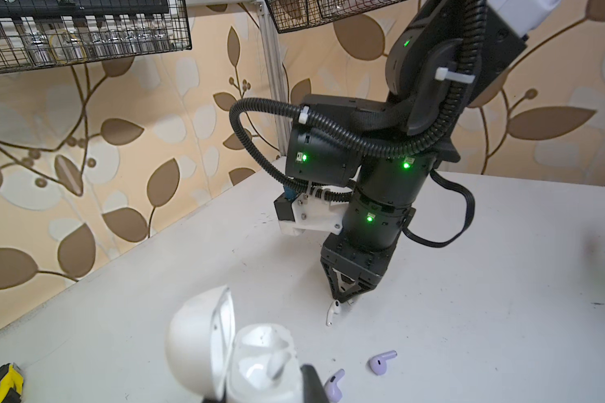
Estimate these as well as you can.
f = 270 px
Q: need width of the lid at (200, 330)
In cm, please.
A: About 1.9cm.
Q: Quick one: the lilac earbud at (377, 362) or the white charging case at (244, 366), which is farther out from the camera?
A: The lilac earbud.
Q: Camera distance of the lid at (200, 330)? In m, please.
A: About 0.075m.
